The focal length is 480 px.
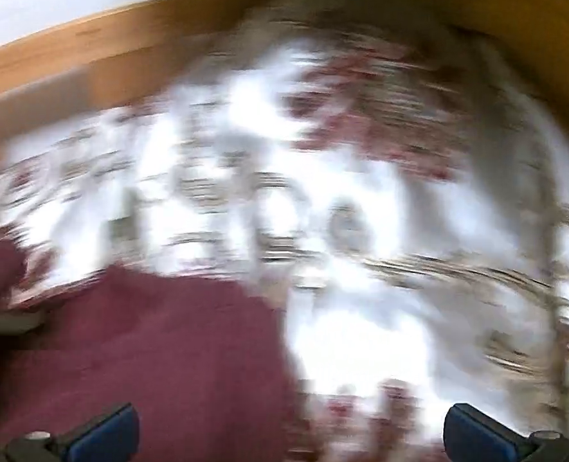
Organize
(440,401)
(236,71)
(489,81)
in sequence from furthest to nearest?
(236,71) → (489,81) → (440,401)

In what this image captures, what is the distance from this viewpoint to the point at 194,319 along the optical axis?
0.281m

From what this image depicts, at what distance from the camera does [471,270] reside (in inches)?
10.53

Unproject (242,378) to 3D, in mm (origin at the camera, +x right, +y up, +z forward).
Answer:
(-23, -79, 247)

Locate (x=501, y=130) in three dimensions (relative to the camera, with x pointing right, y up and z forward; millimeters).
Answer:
(163, 80, 330)

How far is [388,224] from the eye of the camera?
293mm

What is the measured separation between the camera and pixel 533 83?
1.052ft

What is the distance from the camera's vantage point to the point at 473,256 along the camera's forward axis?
275 millimetres

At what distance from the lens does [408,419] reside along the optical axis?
190mm

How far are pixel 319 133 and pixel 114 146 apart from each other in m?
0.226

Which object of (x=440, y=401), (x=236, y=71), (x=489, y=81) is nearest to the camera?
(x=440, y=401)

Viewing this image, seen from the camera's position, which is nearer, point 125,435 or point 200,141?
point 125,435

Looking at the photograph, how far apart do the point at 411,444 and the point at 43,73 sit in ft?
1.693

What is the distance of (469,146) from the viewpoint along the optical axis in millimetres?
324

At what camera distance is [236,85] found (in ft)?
1.325

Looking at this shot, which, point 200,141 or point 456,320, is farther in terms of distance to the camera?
point 200,141

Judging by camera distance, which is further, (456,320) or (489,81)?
(489,81)

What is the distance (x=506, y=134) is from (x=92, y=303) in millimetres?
322

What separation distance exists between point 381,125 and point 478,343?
17.6 centimetres

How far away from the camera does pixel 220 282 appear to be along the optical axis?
0.952 feet

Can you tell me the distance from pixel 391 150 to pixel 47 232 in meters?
0.281

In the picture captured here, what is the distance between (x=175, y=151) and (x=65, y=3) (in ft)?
0.971

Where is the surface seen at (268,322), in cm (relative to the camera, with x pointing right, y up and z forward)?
(-0.9, -5.1, 26.2)
